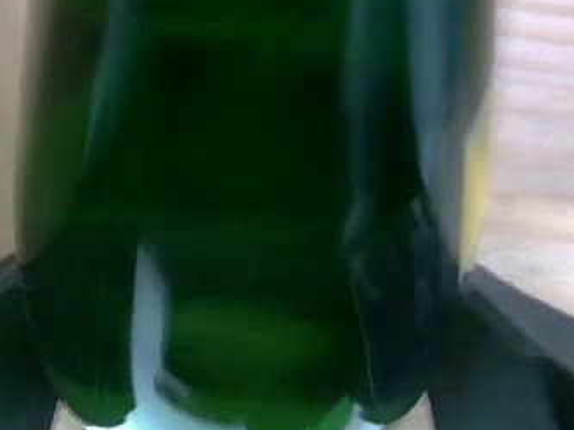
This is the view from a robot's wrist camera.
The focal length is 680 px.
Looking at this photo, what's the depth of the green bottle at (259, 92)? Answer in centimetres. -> 9.5
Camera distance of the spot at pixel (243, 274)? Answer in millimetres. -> 93
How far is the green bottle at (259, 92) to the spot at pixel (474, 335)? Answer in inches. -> 1.9
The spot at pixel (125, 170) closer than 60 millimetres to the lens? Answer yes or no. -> no
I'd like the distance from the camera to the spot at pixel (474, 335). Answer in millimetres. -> 105
